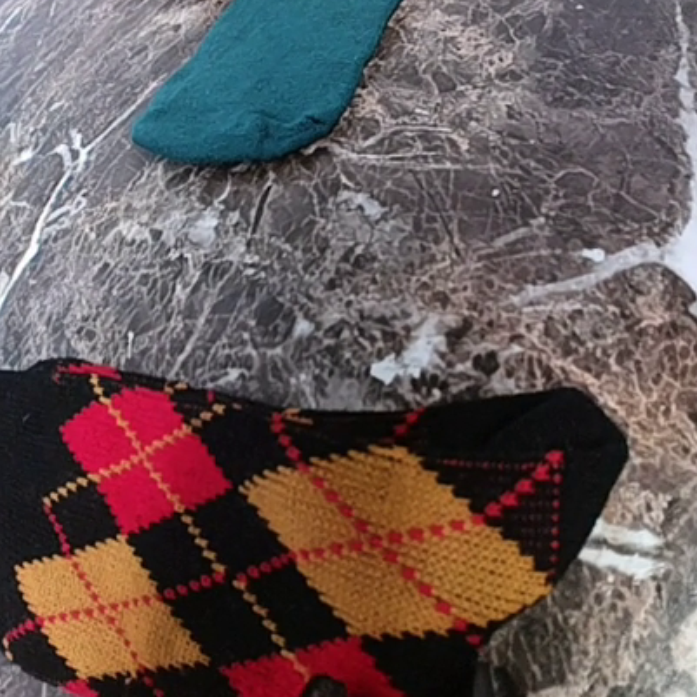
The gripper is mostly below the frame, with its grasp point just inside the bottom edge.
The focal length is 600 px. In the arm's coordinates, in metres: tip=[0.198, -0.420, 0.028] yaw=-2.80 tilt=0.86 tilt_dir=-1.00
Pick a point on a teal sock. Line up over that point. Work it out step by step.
Teal sock: pixel (268, 82)
Going straight down, the gripper lands at: (415, 687)
Error right in the picture ≈ -0.045 m
Error up in the picture ≈ 0.173 m
Picture right, in the arm's axes = (cos(yaw), sin(yaw)) = (cos(-2.80), sin(-2.80)) = (-0.942, -0.335)
Picture up, in the arm's axes = (-sin(yaw), cos(yaw)) = (0.335, -0.942)
Move = error right × picture right + error up × picture up = -0.045 × (-0.942, -0.335) + 0.173 × (0.335, -0.942) = (0.100, -0.148) m
New position = tip + move = (0.198, -0.420) + (0.100, -0.148) = (0.298, -0.568) m
Length of the move = √(0.100² + (-0.148)²) = 0.179 m
Lined up before moving (within 0.02 m)? 0.179 ≥ 0.02, so no
